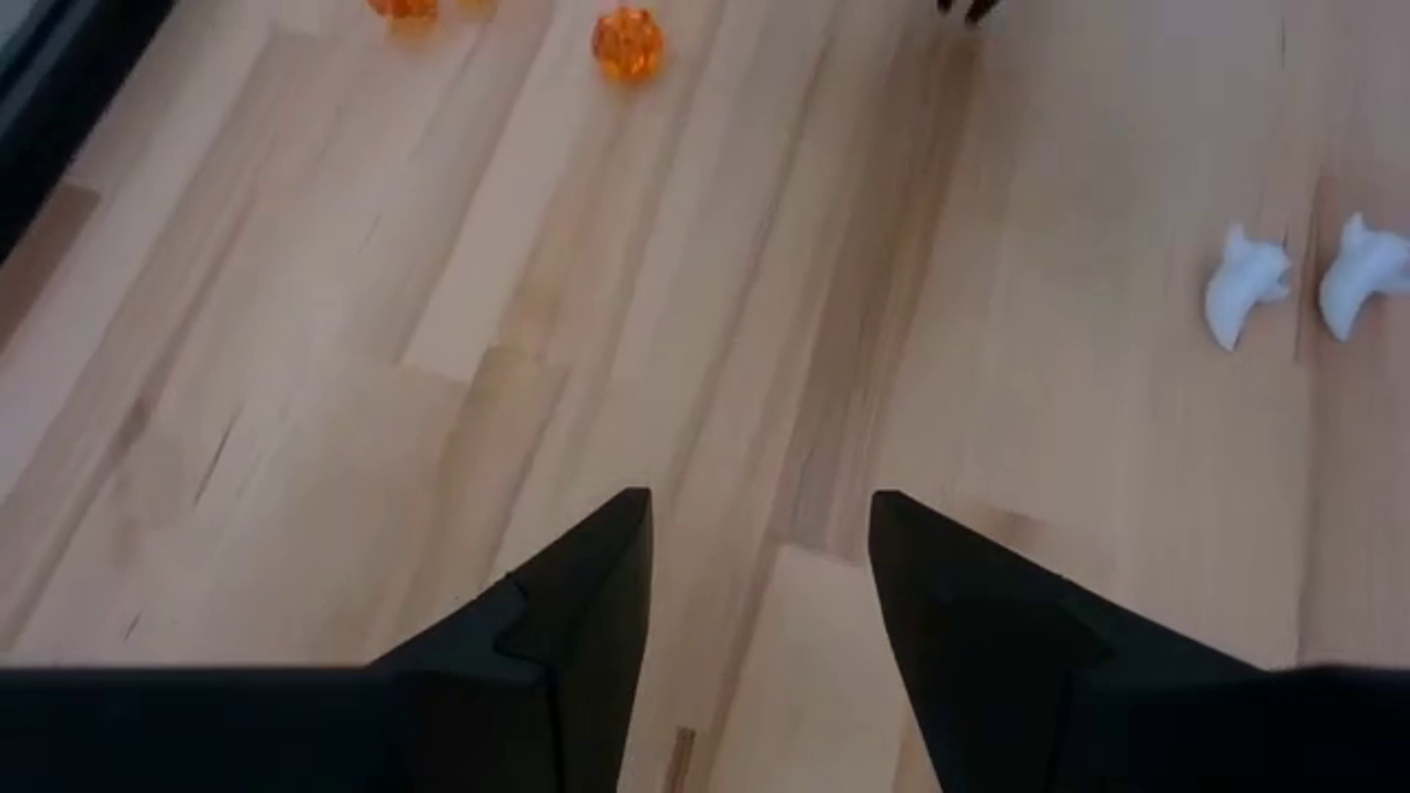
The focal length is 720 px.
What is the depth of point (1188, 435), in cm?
19.8
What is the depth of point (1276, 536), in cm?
19.0
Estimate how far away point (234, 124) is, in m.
0.233
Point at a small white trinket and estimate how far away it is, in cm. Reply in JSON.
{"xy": [1245, 285], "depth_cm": 20.3}
